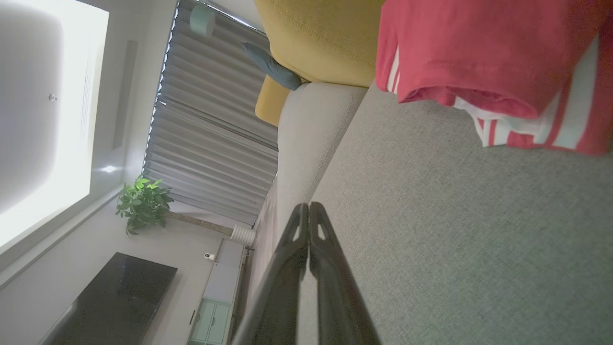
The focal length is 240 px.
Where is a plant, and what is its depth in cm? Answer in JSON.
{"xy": [143, 203], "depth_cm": 326.0}
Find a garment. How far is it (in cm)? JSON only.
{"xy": [478, 53], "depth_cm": 12.0}
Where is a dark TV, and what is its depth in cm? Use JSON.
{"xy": [115, 302], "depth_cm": 225.1}
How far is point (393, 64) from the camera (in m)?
0.241
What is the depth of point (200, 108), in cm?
357.7
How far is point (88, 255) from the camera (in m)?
2.620
